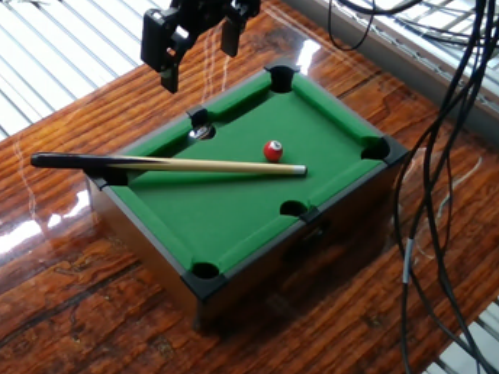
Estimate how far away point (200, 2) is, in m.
0.653
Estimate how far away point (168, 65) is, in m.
0.689
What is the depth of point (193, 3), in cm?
64.7
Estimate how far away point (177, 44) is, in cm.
67.1
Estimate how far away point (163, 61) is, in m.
0.669
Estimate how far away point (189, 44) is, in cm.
67.2
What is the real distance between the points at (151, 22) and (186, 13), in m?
0.036
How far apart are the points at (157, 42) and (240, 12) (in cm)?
10.7
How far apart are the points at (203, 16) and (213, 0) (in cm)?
2.3
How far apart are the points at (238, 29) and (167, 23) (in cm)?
11.9
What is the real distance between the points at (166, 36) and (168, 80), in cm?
6.5
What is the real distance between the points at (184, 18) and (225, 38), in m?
0.109
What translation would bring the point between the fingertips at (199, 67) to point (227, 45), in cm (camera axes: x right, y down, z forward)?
3.1, -2.7, 1.4
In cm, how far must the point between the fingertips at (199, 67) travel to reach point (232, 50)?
4.5
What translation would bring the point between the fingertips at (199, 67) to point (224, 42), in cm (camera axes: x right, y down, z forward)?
2.8, -3.1, 1.6
